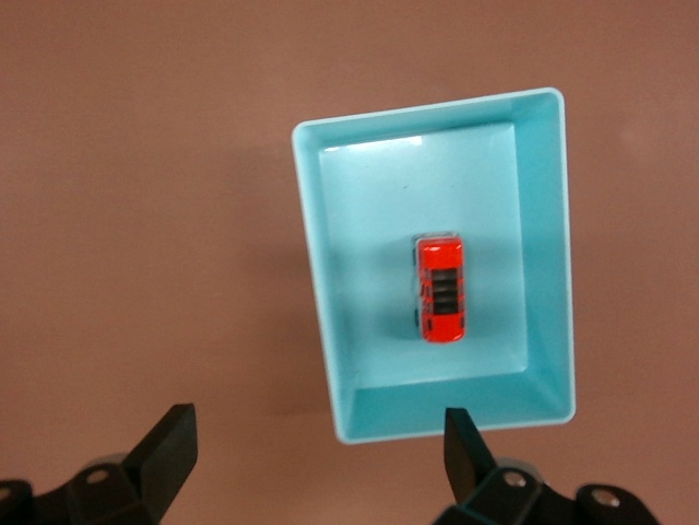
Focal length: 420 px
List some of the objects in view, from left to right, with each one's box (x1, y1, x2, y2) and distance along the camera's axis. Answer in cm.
1. light blue plastic tray: [293, 89, 574, 443]; 47.7 cm
2. red toy car: [414, 233, 466, 343]; 43.5 cm

